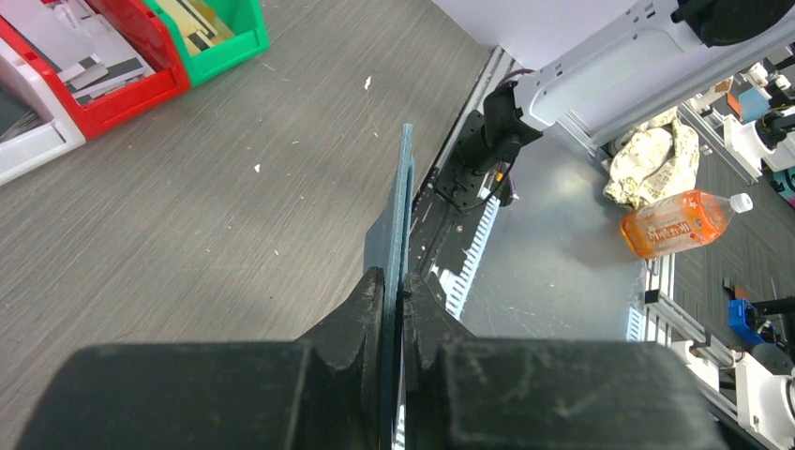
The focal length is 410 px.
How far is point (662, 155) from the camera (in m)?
0.848
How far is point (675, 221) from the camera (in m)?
0.733
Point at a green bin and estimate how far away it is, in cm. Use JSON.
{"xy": [235, 47], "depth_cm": 47.7}
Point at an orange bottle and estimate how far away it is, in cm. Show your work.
Position in the image: (674, 225)
Endpoints: (679, 194), (697, 247)
Size in the image = sqrt((697 - 679)^2 + (247 - 194)^2) = 56 px
Real size: about 9.9 cm
Depth = focal length * real size / size in the image = 410 * 9.9 / 56 = 72.5 cm
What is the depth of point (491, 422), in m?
0.030
